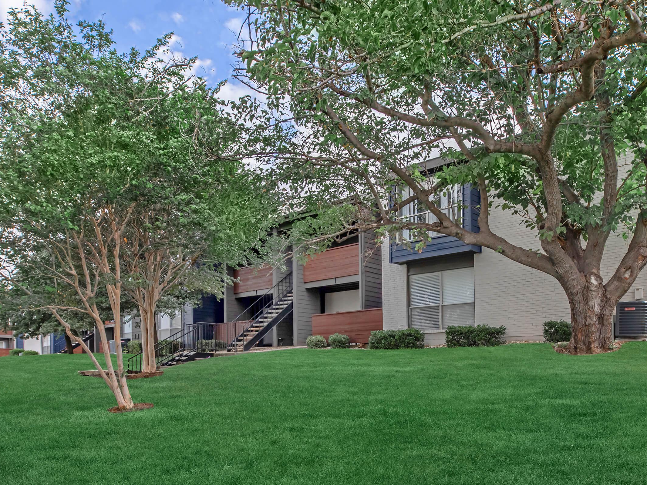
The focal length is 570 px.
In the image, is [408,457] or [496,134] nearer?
[408,457]

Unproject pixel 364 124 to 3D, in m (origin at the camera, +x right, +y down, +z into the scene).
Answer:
(0.85, -2.46, 11.84)

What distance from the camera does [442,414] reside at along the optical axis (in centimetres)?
774

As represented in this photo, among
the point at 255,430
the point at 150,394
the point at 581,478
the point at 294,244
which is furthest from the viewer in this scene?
the point at 294,244

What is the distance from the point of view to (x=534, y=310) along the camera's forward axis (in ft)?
55.2

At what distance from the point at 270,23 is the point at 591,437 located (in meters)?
7.65

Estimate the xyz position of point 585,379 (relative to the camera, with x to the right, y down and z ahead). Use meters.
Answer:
(4.41, 2.30, 9.61)

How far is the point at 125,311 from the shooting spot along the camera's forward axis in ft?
66.9

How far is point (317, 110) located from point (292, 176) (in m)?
3.25

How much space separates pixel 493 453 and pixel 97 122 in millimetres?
7331

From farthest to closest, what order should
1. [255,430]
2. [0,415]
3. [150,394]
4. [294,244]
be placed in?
[294,244]
[150,394]
[0,415]
[255,430]

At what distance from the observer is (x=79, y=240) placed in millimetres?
9177

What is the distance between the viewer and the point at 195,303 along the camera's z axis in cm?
2324

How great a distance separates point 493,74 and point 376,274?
1399 centimetres

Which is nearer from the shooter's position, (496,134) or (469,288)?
(496,134)

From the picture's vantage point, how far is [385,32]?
24.4 feet

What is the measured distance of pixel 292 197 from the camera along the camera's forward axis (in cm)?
1231

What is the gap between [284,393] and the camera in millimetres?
9942

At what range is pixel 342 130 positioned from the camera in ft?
34.3

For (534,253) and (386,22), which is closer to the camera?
(386,22)

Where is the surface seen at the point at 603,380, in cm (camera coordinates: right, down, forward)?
(460, 227, 937)

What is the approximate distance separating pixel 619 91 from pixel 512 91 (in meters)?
3.21

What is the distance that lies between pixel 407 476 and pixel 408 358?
30.8 ft
